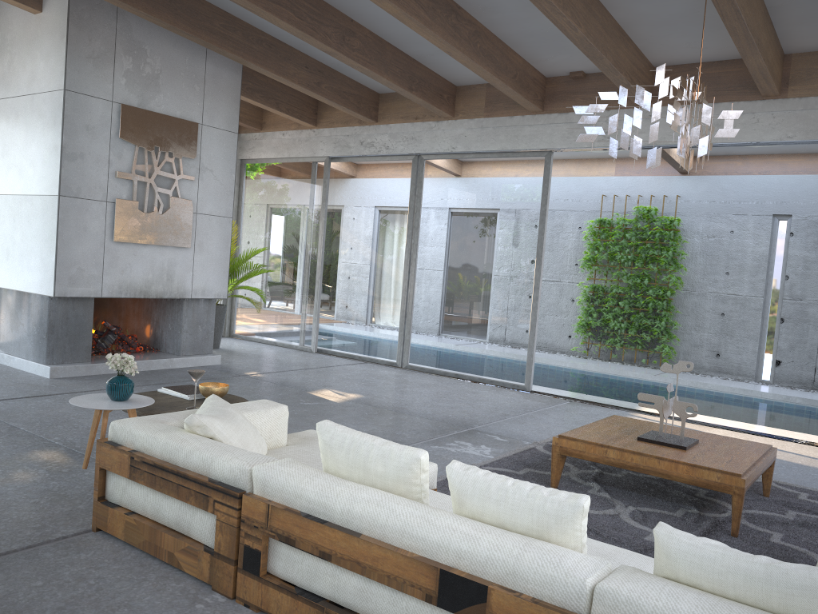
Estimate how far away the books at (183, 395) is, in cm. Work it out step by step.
Endpoints: (157, 389), (203, 397)
Real size ≈ 28.2 cm
Size in the image = sqrt((203 - 157)^2 + (397 - 389)^2) = 47 px
Focal length ≈ 710 px
Distance from the camera = focal length * real size / size in the image = 710 * 28.2 / 47 = 426.0 cm
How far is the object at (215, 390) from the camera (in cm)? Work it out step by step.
Endpoints: (198, 389), (228, 389)
Real size ≈ 17.8 cm
Size in the image = 228 - 198 = 30 px
Distance from the camera = focal length * real size / size in the image = 710 * 17.8 / 30 = 421.3 cm
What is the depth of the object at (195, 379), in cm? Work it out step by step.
Endpoints: (196, 369), (196, 408)
Real size ≈ 21.4 cm
Size in the image = 408 - 369 = 39 px
Distance from the camera = focal length * real size / size in the image = 710 * 21.4 / 39 = 389.6 cm
